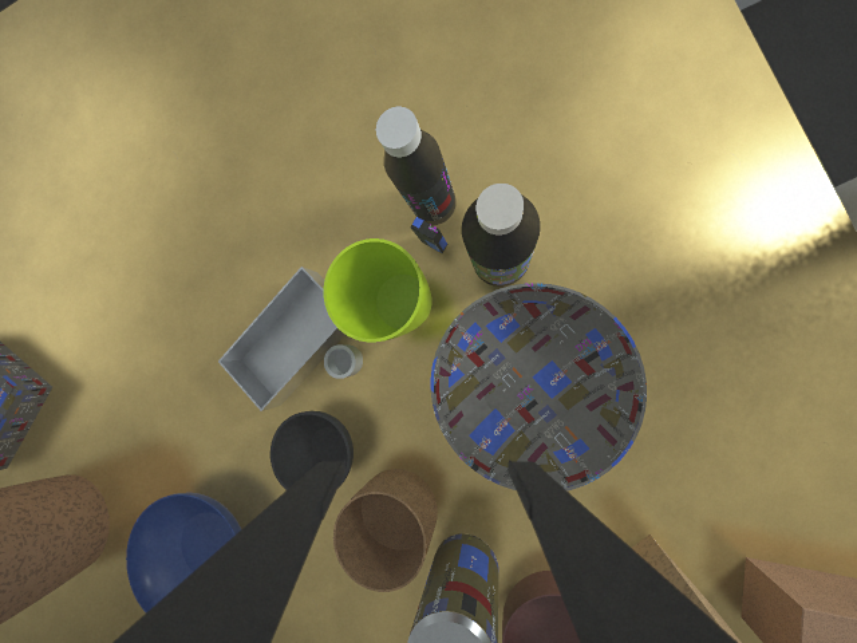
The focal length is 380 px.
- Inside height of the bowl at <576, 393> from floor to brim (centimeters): 6
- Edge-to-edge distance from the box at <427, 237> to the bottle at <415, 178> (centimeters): 1
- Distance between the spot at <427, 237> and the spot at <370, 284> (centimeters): 8
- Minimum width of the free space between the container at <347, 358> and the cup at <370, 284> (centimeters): 4
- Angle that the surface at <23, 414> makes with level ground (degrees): 90
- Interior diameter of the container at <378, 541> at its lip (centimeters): 8
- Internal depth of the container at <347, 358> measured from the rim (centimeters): 2
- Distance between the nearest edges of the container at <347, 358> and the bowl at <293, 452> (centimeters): 4
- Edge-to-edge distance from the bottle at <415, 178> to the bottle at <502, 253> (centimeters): 4
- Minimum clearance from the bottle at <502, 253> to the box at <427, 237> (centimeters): 3
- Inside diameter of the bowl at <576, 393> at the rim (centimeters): 17
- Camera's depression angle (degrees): 79
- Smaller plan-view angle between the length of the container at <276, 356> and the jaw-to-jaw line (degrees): 46
